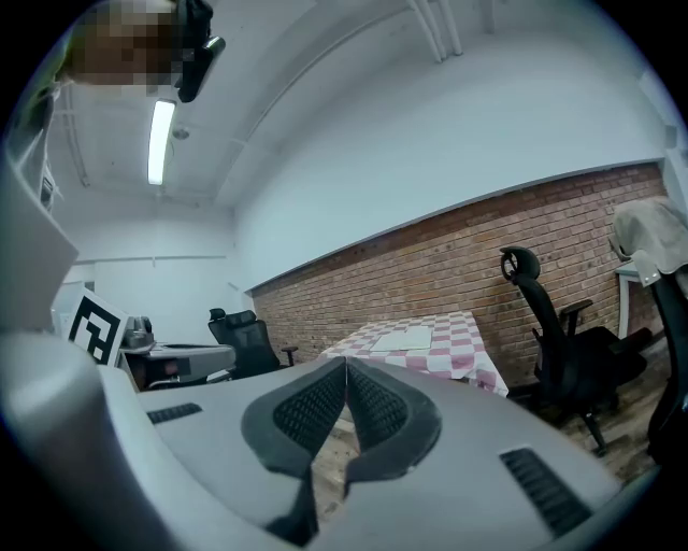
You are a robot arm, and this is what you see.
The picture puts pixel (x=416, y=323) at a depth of 1012 mm.
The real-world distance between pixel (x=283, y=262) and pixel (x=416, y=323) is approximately 1546 mm.
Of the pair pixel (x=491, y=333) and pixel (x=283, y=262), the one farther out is pixel (x=283, y=262).
